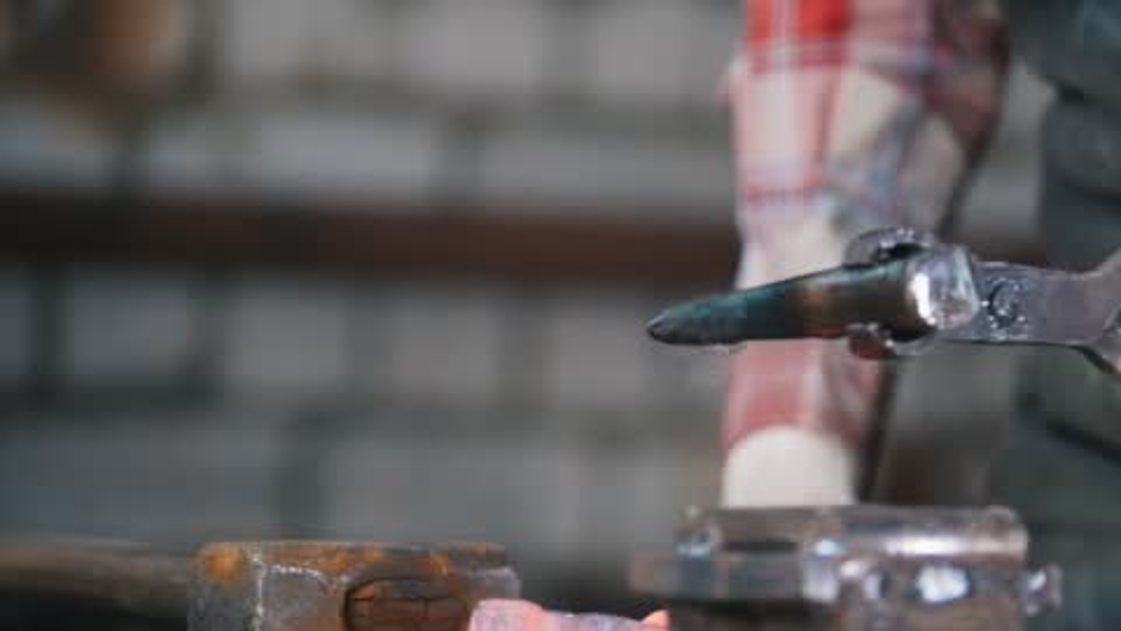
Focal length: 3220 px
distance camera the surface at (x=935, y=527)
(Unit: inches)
38.6
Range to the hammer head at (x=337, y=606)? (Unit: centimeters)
121.5
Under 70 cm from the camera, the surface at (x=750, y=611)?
no
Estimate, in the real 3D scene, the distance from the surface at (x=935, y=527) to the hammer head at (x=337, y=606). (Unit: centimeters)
31.6
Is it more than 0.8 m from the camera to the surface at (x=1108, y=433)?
yes
